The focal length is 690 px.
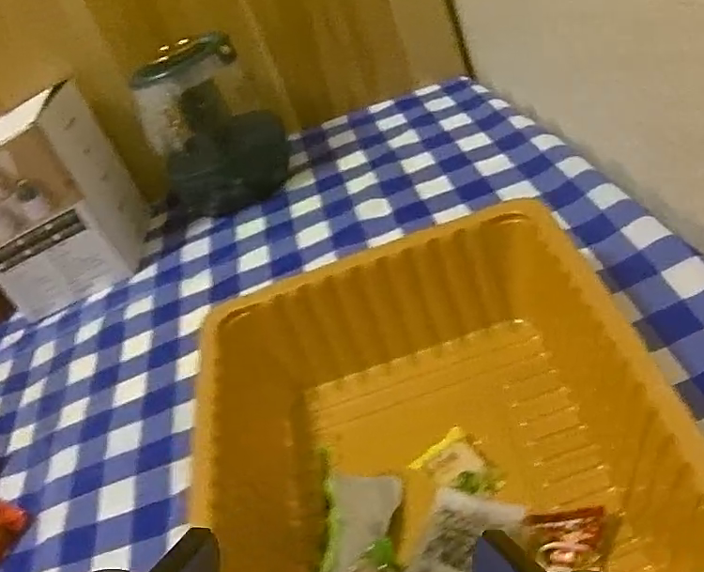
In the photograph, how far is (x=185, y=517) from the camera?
38.4 centimetres

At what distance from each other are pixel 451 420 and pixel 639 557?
0.134 metres

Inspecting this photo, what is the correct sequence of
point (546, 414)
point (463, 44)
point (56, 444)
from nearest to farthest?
point (546, 414), point (56, 444), point (463, 44)

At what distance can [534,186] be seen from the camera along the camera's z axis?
537mm

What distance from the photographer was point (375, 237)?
55.5cm

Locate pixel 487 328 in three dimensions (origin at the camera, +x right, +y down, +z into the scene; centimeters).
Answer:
(8.3, 2.5, 42.3)

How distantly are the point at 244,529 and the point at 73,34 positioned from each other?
0.569 metres

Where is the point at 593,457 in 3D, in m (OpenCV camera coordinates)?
(0.118, 0.081, 0.321)

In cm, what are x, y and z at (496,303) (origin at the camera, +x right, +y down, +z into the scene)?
(8.7, 1.0, 41.9)

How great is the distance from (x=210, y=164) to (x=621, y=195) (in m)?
0.368

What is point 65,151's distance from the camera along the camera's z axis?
597 mm

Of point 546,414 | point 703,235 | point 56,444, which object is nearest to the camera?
point 546,414

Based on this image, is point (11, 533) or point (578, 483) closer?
point (578, 483)

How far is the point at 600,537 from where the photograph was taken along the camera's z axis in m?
0.276

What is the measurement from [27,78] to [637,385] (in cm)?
66.2

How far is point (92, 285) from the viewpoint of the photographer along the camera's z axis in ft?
2.139

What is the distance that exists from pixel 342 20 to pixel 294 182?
0.633 feet

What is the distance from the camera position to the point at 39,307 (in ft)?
2.163

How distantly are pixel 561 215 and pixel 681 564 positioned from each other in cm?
29.8

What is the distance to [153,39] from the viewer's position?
26.95 inches

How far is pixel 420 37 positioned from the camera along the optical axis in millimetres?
743

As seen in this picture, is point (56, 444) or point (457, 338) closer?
point (457, 338)

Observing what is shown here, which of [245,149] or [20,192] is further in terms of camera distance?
[245,149]
